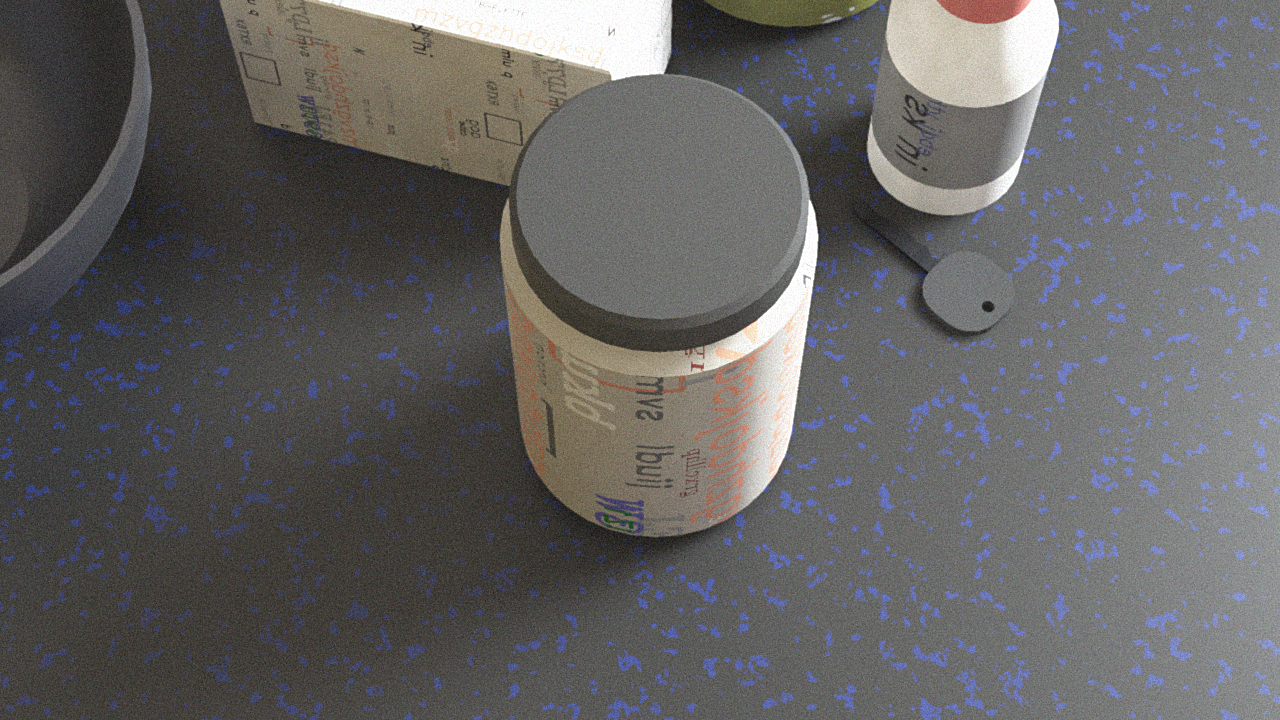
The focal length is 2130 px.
### Which is at a greater distance from the camera, the key at <950, 279> or the jar at <657, 300>?
The key.

### depth of pixel <931, 717>
A rough figure will do.
0.59 meters.

### Would you say pixel <584, 25> lies more than 0.9 meters from where the camera is?
No.

### Pixel <489, 71>: less than 0.26 meters from camera?
No.

